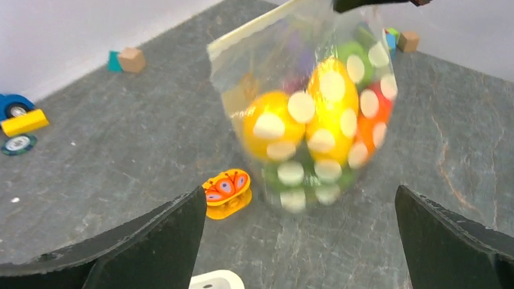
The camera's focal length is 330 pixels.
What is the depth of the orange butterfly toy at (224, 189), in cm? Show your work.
Real size: about 5.0 cm
Endpoints: (217, 175), (236, 211)
Size in the image = sqrt((236 - 217)^2 + (211 - 175)^2) = 41 px
Distance = focal length * real size / size in the image = 330 * 5.0 / 41 = 40.2 cm
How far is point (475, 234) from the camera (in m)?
0.090
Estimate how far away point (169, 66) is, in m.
0.591
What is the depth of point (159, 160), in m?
0.447
